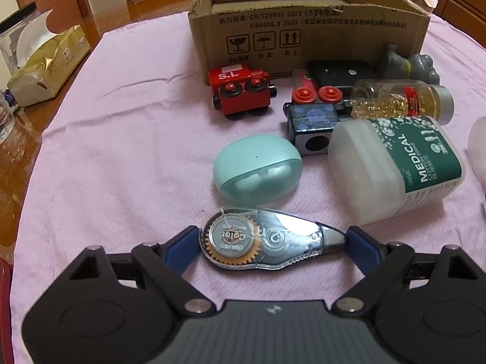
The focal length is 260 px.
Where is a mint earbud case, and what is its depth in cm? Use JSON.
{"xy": [258, 171], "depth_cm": 15.6}
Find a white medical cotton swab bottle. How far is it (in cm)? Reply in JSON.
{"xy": [394, 168], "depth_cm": 13.3}
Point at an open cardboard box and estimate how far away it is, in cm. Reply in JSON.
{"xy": [311, 30], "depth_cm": 21.0}
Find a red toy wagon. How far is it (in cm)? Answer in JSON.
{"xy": [242, 92], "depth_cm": 19.5}
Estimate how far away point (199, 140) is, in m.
0.199
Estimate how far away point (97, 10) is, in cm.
146.3
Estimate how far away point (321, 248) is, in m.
0.140
